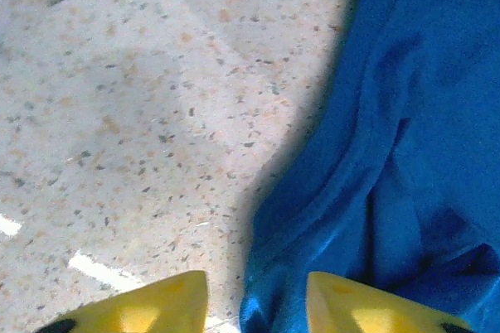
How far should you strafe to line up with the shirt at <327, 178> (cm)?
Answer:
3.1 centimeters right
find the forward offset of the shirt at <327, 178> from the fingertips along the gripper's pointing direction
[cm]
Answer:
About 5.8 centimeters
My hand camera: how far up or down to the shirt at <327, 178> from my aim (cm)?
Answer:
0.4 centimeters up
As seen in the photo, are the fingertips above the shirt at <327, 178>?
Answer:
No
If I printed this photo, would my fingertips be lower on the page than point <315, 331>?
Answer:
No
